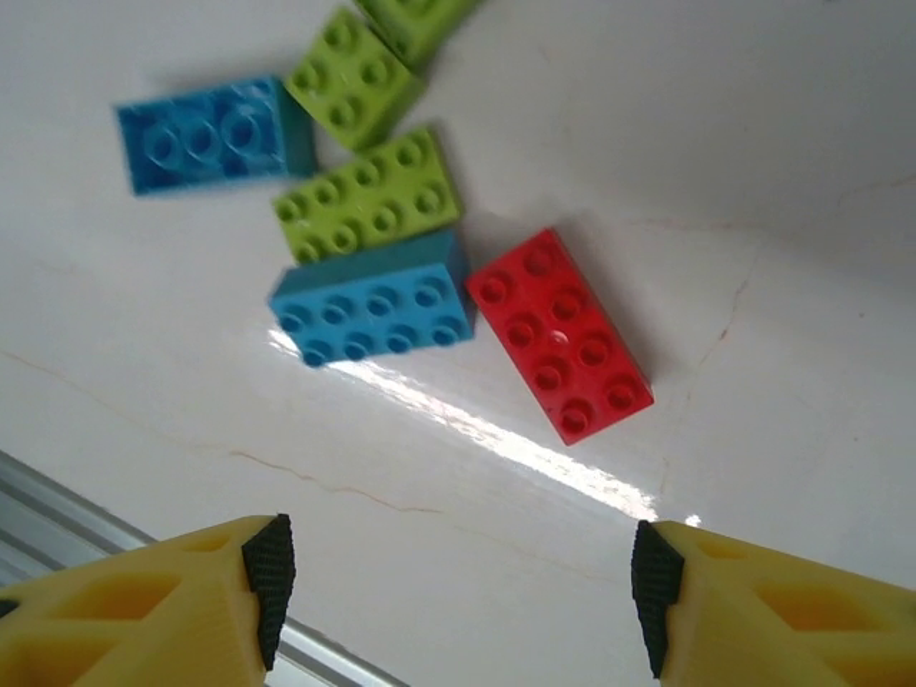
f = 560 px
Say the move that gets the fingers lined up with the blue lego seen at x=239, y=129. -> Left 7.4 cm and up 5.2 cm.
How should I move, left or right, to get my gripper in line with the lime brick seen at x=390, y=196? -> Left.
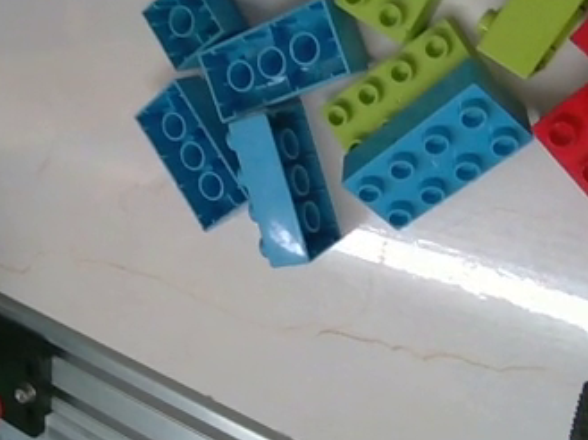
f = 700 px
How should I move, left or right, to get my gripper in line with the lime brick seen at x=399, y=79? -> Right.
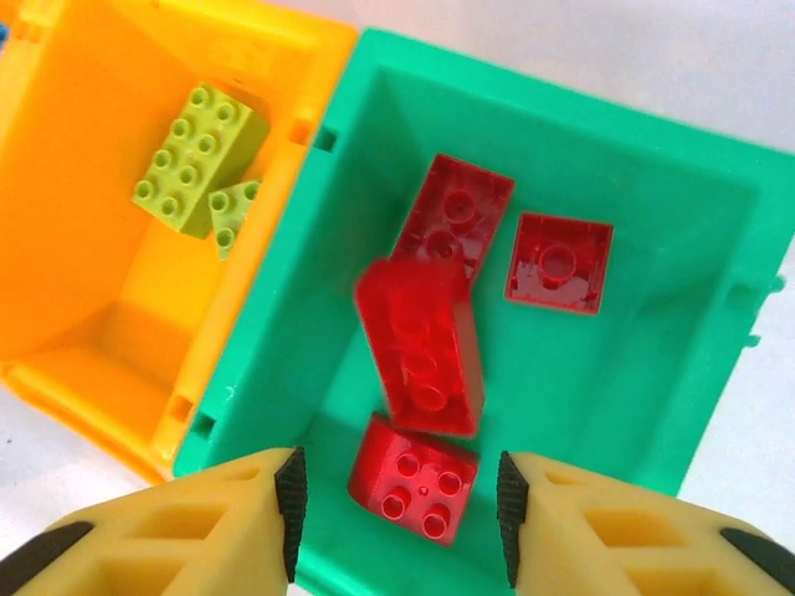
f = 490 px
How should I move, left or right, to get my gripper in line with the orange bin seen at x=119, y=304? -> Left.
